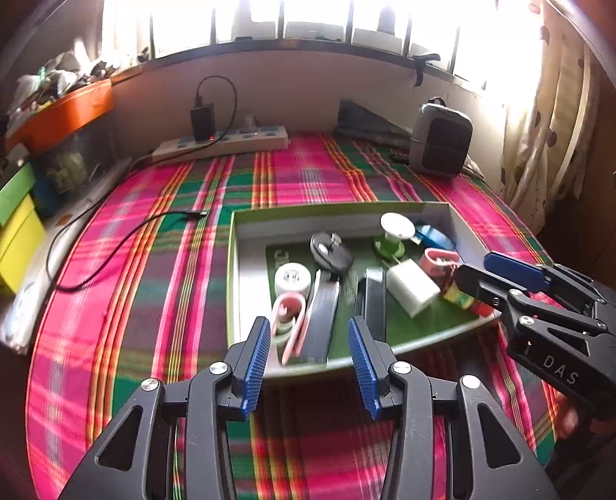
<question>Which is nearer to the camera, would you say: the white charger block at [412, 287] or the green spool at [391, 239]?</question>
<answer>The nearer one is the white charger block.</answer>
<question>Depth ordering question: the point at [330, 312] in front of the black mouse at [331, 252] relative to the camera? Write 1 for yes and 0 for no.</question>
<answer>1</answer>
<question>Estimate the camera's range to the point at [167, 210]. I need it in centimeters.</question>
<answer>It's about 26.1 centimeters away.</answer>
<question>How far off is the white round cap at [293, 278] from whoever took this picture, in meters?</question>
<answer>0.177 meters, roughly.</answer>
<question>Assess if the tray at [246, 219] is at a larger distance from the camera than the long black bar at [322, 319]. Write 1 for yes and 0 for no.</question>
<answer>1</answer>
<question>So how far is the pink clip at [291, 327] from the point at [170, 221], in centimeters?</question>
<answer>I get 19.8 centimeters.</answer>
